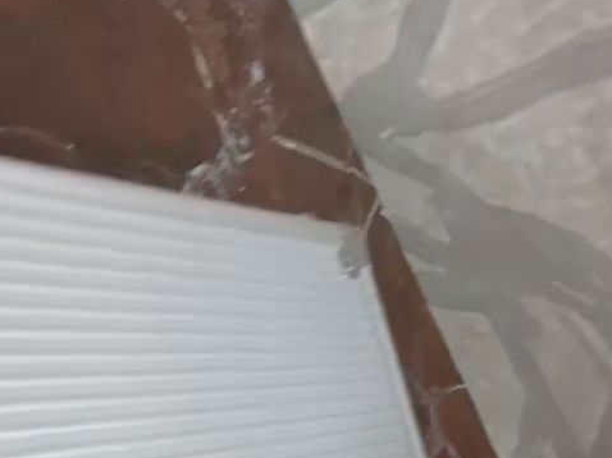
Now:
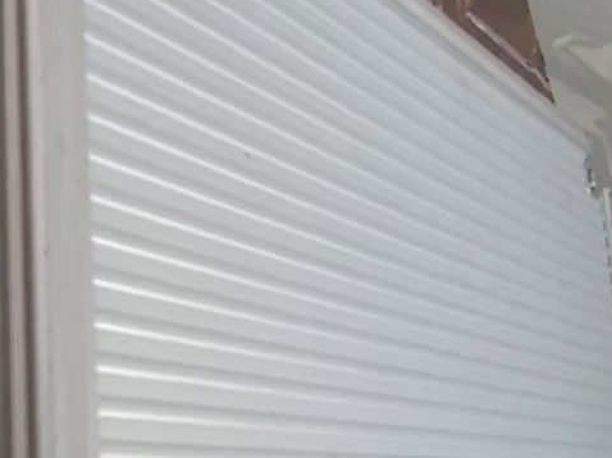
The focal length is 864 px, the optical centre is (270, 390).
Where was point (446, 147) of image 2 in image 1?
[187, 300]
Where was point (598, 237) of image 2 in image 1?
[374, 330]
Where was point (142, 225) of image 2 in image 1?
out of view
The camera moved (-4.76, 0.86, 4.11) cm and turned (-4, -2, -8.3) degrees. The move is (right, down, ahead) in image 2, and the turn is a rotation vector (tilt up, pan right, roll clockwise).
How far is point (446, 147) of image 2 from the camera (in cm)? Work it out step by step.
Same point in image 1: (187, 300)
Lens distortion: small, but non-square pixels can throw off triangulation
Depth by eye ~ 18.8 cm
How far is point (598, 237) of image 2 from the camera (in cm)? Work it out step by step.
Same point in image 1: (374, 330)
Lens distortion: small, but non-square pixels can throw off triangulation
Depth by eye ~ 26.1 cm
